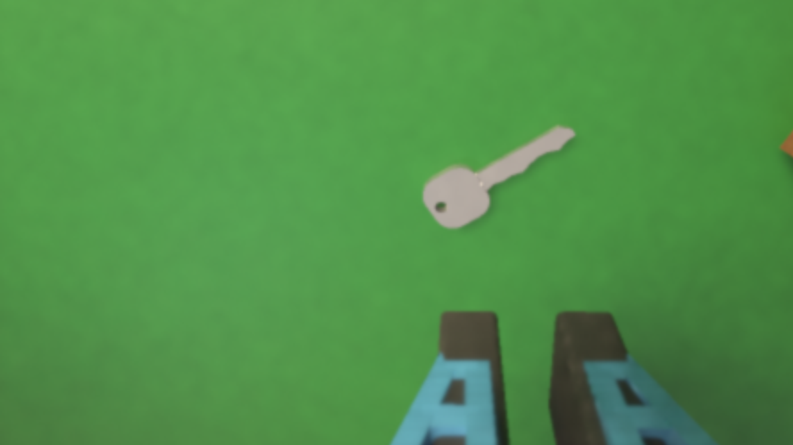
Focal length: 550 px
the key seen at (474,184) depth (from camera) (millimetres): 172
end effector to the spot at (761,25) axial (millimetres): 92
gripper line-up move for the spot at (447,52) (millimetres): left 15 / up 35
the key seen at (474,184) offset left or right of the fingertips (millimetres): left 6
fingertip aim correction toward the spot at (761,25) (millimetres): right 75 / up 42
fingertip plane to the spot at (447,52) (millimetres): 89
